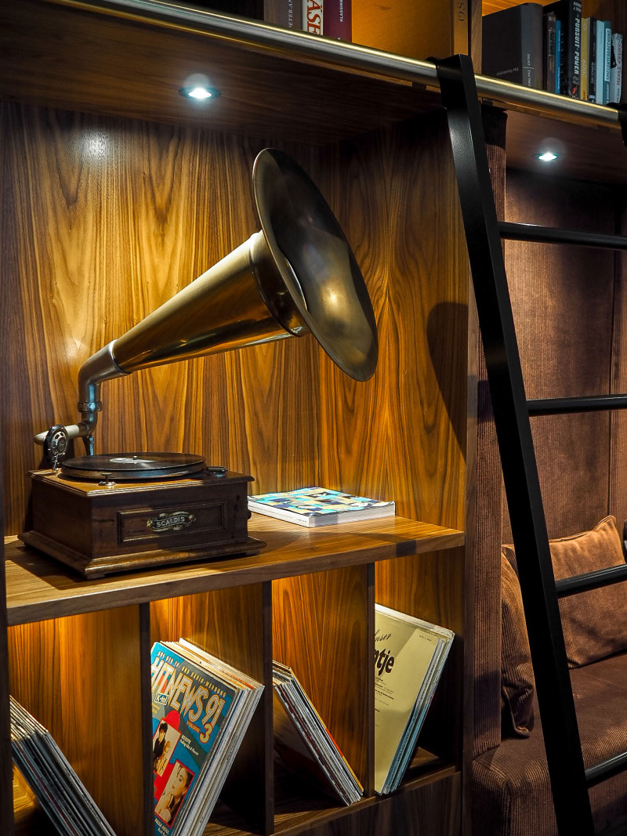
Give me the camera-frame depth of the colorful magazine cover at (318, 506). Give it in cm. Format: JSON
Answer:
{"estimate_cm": 241.5}
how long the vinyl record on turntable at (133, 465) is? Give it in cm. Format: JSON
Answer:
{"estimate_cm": 27.7}
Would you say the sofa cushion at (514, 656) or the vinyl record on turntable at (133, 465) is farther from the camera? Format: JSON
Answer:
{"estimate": "sofa cushion"}
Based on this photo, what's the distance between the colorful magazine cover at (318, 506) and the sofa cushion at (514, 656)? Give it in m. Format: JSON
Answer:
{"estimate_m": 0.523}
